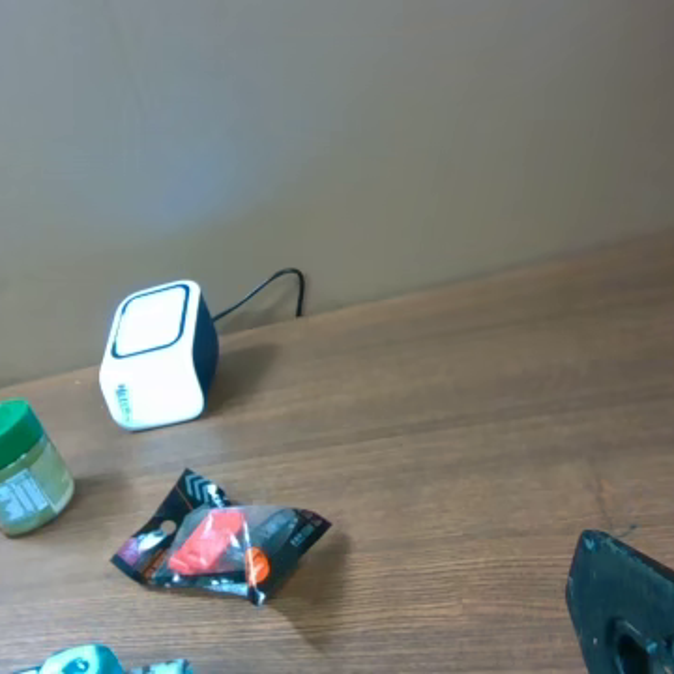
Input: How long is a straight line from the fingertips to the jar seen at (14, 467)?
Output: around 38.9 cm
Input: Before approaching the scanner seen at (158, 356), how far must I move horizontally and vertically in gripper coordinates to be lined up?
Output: left: 10.3 cm; down: 15.9 cm
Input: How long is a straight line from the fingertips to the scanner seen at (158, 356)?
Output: around 43.3 cm
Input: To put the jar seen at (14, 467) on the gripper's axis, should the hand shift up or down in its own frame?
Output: down
